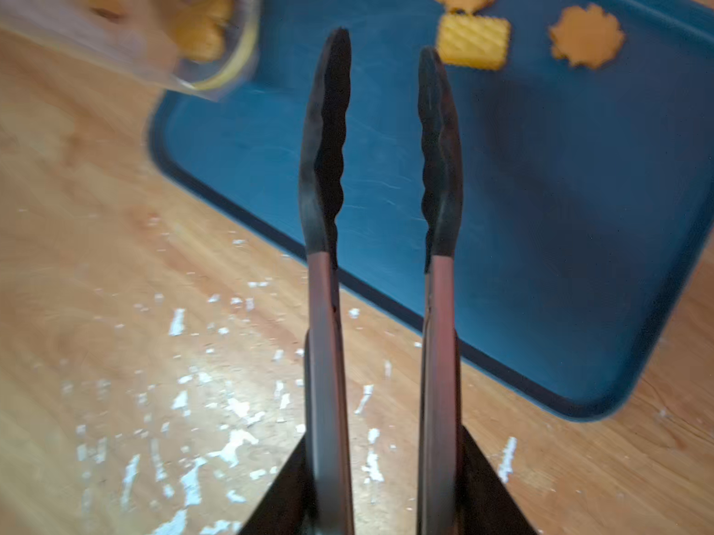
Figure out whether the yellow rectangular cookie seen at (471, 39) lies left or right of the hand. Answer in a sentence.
The yellow rectangular cookie seen at (471, 39) is positioned to the gripper's right.

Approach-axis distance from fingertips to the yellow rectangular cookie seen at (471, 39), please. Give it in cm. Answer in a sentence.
Along the gripper's pointing direction, the yellow rectangular cookie seen at (471, 39) lies ahead of the fingertips by 19.9 cm.

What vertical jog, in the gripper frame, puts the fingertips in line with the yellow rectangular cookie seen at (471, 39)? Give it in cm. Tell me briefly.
You'd move 12.5 cm up.

